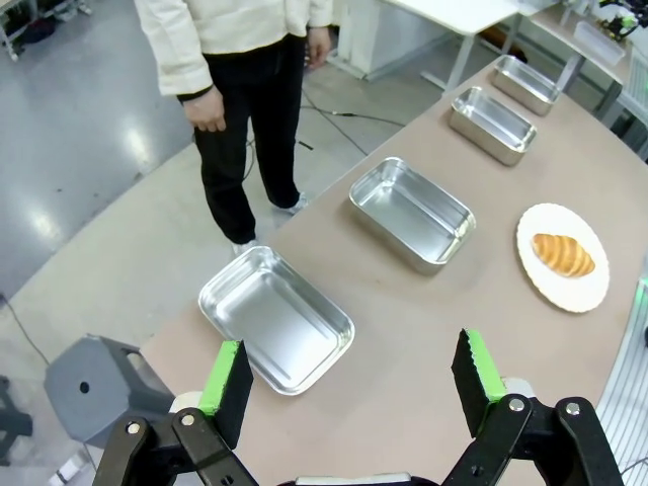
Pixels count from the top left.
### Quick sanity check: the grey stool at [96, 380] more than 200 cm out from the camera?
No

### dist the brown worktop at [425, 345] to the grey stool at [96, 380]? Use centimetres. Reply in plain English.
Best guess: 86.9 cm.

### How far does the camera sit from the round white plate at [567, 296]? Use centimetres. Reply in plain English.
53.3 cm.

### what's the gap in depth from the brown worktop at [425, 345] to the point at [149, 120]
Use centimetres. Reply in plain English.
Depth difference is 142.6 cm.

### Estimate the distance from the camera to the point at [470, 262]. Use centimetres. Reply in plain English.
Looks like 56.7 cm.

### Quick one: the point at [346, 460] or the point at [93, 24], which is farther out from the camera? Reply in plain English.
The point at [93, 24] is the more distant one.

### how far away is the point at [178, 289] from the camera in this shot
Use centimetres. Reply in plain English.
The point at [178, 289] sits about 147.4 cm away.

